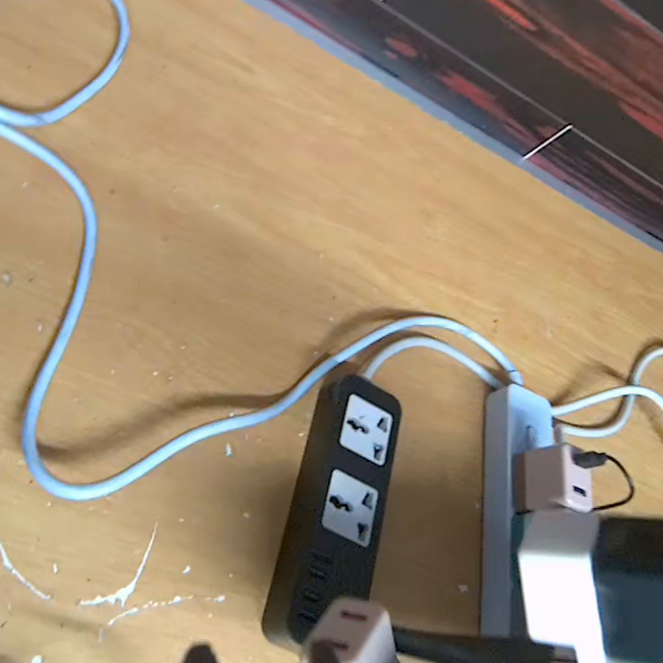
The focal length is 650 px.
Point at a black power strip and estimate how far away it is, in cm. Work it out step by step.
Position in the image: (336, 510)
Endpoints: (292, 502), (381, 525)
Size in pixels = √((381 - 292)² + (525 - 502)²) = 92 px
Physical size ≈ 5.6 cm
Distance = focal length × physical size / size in pixels = 650 × 5.6 / 92 = 39.6 cm
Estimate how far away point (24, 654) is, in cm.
32.1
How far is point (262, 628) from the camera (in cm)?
37.4
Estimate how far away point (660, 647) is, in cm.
17.7
